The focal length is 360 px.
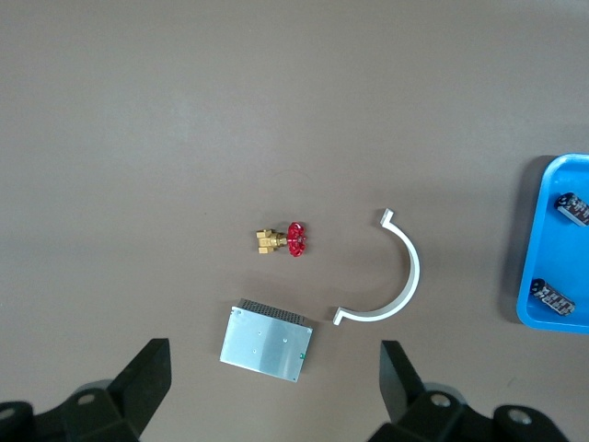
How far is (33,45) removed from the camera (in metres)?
0.540

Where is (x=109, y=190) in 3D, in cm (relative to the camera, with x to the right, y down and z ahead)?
(-30.3, -5.6, 57.3)

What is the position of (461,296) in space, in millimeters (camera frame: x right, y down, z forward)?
(261, 115, 566)

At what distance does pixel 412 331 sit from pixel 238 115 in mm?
440

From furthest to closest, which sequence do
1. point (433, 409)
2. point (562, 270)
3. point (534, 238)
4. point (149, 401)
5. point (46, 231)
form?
1. point (46, 231)
2. point (562, 270)
3. point (534, 238)
4. point (149, 401)
5. point (433, 409)

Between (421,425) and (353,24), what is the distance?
0.540m

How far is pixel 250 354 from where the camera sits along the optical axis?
0.563 meters

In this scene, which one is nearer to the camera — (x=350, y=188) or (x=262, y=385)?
(x=350, y=188)

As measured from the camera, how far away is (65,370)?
2.074 feet

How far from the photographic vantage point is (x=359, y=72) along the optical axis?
1.701ft

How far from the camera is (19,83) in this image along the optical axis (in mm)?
551

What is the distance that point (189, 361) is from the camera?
61.6cm

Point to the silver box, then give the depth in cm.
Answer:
(265,343), 55.9 cm

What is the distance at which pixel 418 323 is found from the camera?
0.577 metres

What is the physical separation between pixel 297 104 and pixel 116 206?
334 millimetres

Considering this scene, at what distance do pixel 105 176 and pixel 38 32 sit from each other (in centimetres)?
23.1

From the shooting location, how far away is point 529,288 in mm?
524

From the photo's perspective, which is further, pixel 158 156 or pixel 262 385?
pixel 262 385
